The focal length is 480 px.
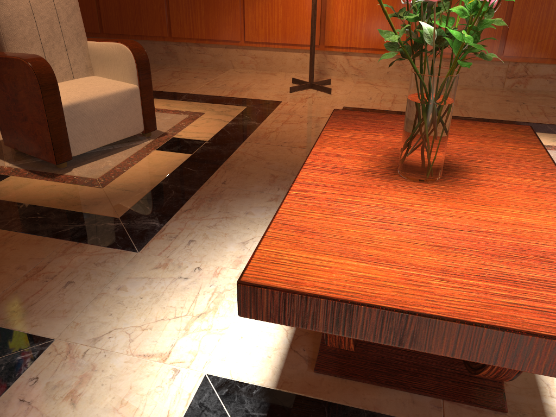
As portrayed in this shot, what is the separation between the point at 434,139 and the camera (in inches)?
48.8

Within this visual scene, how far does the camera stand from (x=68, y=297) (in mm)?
1676

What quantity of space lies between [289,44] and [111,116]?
2421 millimetres

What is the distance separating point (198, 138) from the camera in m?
3.12

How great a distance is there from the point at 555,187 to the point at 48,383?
1.49 metres

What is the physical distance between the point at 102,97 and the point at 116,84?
0.58ft

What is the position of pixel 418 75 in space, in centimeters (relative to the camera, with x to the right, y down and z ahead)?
(35, -28, 119)

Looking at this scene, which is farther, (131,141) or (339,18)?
(339,18)

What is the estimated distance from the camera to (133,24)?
198 inches

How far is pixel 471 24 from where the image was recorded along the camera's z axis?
3.47ft

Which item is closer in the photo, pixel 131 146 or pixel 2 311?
pixel 2 311

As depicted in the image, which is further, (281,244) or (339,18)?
(339,18)

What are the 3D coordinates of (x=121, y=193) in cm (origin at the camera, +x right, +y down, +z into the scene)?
(-78, 2, 241)

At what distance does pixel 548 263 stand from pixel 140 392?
1.07 m

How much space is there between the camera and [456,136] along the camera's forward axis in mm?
1630

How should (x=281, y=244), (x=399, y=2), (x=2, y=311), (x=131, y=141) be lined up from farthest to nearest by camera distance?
(x=399, y=2) > (x=131, y=141) > (x=2, y=311) > (x=281, y=244)

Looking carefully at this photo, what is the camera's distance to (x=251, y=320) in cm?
159

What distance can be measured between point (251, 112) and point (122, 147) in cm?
107

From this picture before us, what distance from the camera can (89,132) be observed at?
2708 millimetres

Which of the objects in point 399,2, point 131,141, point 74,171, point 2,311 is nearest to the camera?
point 2,311

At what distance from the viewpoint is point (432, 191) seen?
1247 millimetres

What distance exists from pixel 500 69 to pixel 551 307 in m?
4.04

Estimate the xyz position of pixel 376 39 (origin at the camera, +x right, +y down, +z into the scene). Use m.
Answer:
(0.92, -1.39, 4.47)
